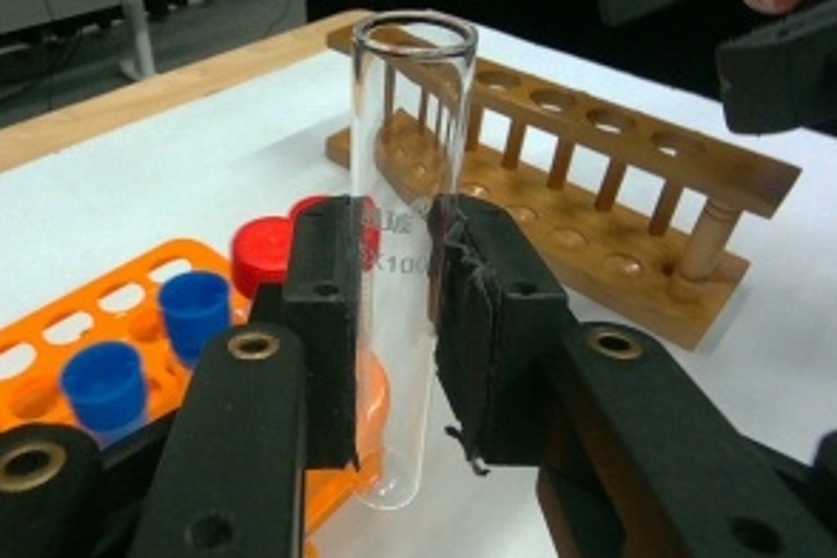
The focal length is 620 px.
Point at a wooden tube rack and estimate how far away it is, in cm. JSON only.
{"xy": [656, 271], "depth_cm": 30.7}
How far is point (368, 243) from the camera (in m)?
0.080
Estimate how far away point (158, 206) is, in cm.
36.7
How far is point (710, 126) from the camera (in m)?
0.449
